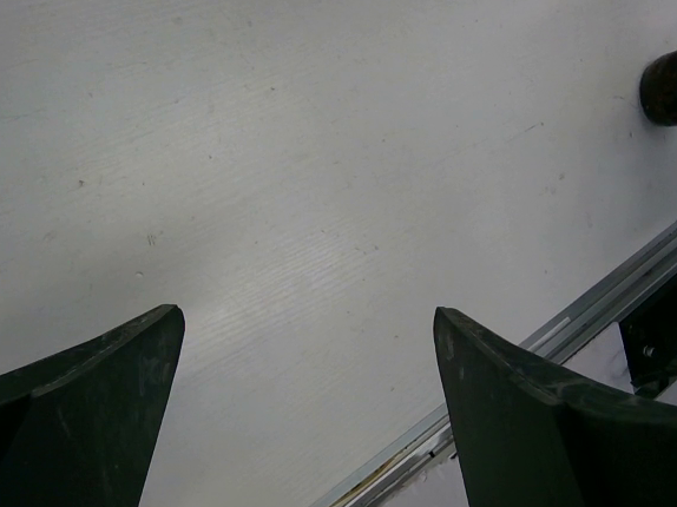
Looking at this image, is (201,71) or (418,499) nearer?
(201,71)

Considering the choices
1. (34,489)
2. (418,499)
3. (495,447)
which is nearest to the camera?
(34,489)

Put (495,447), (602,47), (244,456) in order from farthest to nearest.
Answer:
(602,47), (244,456), (495,447)

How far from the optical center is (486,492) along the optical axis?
0.332 ft

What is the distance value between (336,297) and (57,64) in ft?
0.664

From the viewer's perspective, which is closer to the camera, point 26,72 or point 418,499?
point 26,72

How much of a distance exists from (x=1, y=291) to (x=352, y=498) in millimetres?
253

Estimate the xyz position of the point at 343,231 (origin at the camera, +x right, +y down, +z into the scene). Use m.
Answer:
(0.003, -0.014, 0.305)

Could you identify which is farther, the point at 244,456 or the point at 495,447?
the point at 244,456

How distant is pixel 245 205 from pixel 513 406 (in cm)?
21.5

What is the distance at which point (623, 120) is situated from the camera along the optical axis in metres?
0.429

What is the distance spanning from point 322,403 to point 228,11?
247 mm

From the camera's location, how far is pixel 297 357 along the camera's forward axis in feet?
0.966

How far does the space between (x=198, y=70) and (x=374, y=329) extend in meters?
0.196

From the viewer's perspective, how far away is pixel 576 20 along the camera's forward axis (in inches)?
15.56

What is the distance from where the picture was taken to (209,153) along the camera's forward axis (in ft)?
0.865

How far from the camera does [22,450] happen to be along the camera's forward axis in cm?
7.2

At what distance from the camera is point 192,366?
26.4 cm

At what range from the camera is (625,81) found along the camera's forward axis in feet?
1.402

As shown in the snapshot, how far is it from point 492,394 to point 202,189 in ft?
0.687

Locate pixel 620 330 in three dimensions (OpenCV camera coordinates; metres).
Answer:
(0.266, 0.073, 0.440)

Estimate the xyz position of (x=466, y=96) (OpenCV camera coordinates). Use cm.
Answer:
(9.4, -11.6, 34.6)

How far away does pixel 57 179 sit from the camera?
0.753 ft
